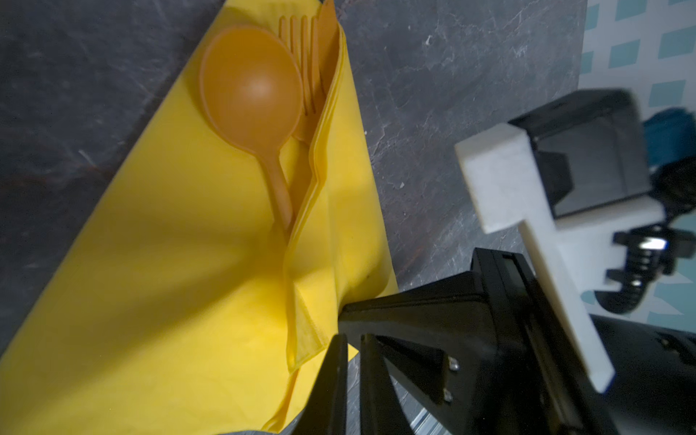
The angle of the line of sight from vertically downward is 38 deg.
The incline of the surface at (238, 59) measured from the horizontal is 11 deg.
